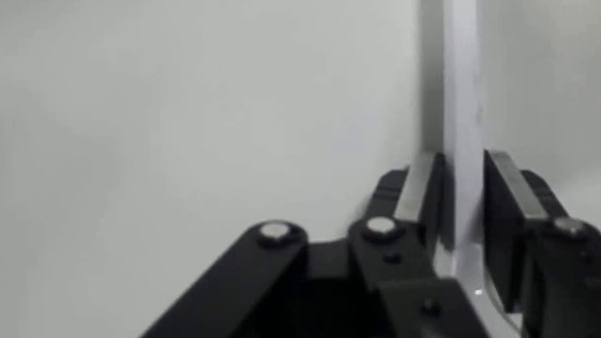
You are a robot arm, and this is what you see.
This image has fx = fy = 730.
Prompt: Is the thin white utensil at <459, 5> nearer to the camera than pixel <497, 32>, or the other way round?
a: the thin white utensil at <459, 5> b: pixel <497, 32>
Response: a

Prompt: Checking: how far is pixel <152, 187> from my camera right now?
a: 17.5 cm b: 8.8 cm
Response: a

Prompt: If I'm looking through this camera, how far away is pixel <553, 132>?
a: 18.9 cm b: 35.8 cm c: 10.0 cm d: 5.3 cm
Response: a

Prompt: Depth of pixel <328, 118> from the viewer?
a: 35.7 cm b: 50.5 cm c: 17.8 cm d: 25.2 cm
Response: c

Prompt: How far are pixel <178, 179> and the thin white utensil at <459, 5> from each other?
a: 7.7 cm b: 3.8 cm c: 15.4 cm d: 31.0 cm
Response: a

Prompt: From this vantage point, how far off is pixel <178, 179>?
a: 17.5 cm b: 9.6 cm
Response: a

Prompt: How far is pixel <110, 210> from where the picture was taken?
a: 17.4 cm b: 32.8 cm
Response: a

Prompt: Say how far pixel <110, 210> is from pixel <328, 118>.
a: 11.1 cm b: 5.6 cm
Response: b

